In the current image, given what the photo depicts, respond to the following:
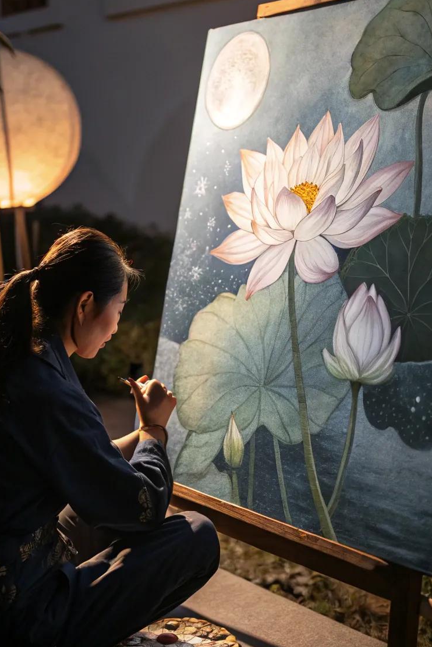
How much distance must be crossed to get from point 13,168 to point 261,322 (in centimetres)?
178

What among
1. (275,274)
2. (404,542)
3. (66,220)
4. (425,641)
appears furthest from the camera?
(66,220)

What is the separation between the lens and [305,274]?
1.96 metres

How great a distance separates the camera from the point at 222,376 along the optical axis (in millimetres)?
2120

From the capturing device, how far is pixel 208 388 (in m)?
2.15

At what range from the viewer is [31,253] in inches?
250

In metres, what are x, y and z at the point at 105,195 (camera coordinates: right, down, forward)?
(-0.70, -0.81, 5.73)

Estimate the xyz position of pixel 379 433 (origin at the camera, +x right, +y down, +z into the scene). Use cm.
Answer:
(31, 21, 178)

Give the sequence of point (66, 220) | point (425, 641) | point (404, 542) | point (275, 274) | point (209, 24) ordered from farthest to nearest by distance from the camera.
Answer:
point (66, 220) > point (209, 24) > point (425, 641) > point (275, 274) > point (404, 542)

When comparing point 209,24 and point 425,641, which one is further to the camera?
point 209,24

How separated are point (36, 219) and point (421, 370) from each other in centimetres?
501

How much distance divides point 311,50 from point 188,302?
665 millimetres

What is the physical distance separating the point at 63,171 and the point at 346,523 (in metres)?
2.30

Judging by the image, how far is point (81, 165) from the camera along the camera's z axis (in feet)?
19.3

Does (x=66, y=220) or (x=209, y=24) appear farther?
(x=66, y=220)

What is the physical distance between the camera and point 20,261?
11.7 ft

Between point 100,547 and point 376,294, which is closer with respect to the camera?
point 376,294

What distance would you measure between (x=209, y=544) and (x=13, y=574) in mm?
443

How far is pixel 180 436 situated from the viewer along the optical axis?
86.0 inches

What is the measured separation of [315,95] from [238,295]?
1.60ft

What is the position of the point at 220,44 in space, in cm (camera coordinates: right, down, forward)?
(1, -72, 231)

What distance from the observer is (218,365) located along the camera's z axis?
6.99 feet

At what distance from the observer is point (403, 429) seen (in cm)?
174
